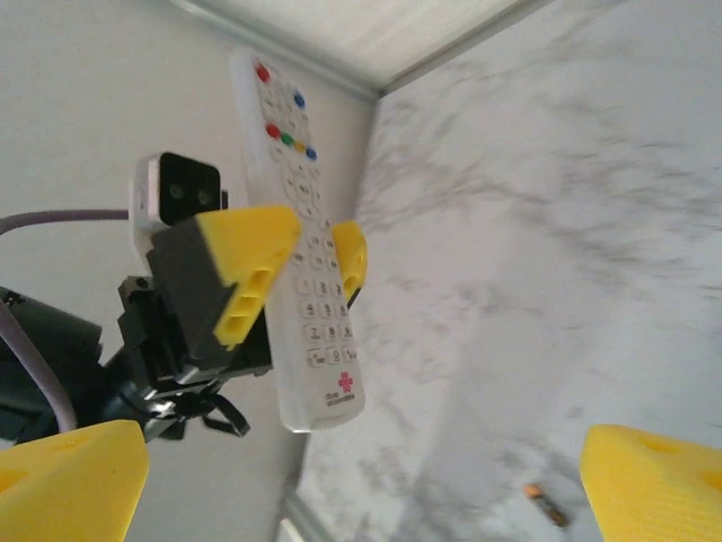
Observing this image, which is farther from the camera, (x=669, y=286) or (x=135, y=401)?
(x=669, y=286)

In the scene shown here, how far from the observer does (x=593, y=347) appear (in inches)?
14.48

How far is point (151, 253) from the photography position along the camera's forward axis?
205 mm

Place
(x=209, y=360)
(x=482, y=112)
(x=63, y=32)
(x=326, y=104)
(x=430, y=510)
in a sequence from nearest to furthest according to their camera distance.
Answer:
(x=209, y=360), (x=430, y=510), (x=482, y=112), (x=63, y=32), (x=326, y=104)

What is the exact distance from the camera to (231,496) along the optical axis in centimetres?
73.8

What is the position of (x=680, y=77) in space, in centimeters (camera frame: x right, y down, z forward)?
(25.8, -15.9, 35.4)

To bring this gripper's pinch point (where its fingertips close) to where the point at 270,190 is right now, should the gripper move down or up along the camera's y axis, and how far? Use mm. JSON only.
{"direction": "up", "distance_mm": 74}

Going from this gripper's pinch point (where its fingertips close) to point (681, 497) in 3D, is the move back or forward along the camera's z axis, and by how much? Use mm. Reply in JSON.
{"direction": "back", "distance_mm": 28}

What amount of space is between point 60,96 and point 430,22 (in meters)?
0.52

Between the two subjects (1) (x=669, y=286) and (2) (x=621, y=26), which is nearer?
(1) (x=669, y=286)

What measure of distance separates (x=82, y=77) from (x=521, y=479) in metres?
0.73

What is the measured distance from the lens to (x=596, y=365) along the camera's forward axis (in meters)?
0.36

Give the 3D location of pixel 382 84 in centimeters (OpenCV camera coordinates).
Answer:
(4.1, -35.2, 81.8)

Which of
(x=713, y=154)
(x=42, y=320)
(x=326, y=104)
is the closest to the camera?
(x=42, y=320)

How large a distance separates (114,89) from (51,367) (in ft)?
1.79

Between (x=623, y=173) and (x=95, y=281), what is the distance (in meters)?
0.66

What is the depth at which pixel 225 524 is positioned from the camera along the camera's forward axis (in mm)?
734

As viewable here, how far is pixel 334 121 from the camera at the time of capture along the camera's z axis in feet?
2.67

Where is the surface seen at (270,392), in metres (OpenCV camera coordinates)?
(-0.155, 0.202, 0.761)

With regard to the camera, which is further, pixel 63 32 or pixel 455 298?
pixel 63 32

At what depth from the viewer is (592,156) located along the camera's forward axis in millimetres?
407

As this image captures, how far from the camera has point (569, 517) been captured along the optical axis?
355 millimetres

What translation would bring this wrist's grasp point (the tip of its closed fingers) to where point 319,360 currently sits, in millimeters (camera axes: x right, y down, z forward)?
(-18, 1, 99)

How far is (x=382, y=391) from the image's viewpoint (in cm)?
60.4

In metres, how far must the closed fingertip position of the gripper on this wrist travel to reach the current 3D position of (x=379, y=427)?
0.53

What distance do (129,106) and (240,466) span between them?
59.2 centimetres

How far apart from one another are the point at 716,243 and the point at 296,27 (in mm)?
643
